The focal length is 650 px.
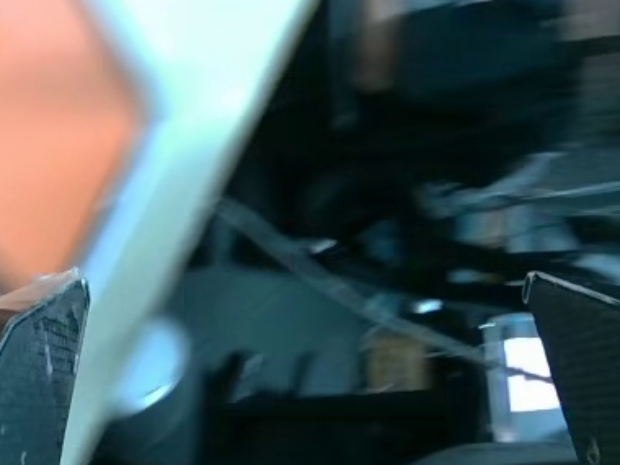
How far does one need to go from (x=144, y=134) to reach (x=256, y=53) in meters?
0.10

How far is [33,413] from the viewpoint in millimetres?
74

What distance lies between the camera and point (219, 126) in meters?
0.26

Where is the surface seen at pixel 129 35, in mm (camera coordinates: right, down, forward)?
(-59, -65, 207)

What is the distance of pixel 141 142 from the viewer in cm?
21.2

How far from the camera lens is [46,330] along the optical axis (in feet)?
0.27

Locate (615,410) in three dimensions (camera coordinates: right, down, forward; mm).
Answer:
(37, 22, 83)

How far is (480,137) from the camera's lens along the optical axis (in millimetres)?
919

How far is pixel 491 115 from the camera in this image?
0.91 metres

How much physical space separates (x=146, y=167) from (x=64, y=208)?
44 millimetres

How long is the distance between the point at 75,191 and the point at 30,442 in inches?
4.69

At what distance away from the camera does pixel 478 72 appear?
0.90 meters

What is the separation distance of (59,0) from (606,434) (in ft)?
0.55

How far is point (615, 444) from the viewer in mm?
83

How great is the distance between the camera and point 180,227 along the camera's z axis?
0.23 m

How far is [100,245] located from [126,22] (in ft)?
0.24

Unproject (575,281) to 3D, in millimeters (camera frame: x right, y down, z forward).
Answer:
(38, 7, 97)
